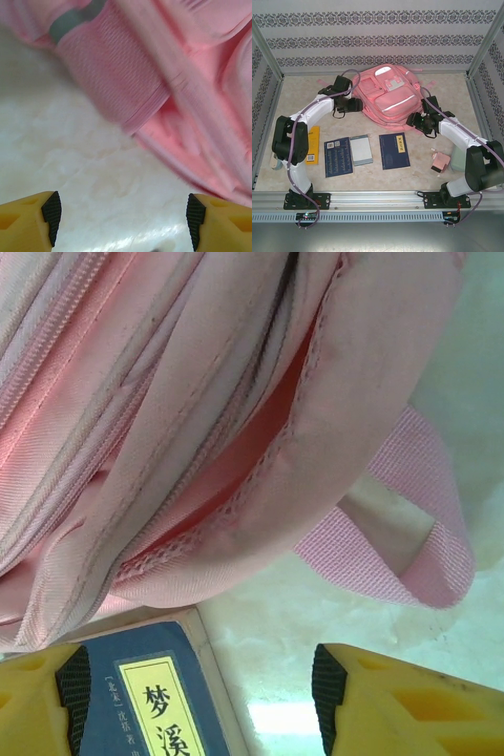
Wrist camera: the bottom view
**Relative to the gripper, how far over to the left or right is the strap near 449,559? Tell me briefly.**
Maybe 8.2 cm right.

**I want to know how far the strap near 449,559 is from the camera. Tell me briefly.**
About 13.5 cm.

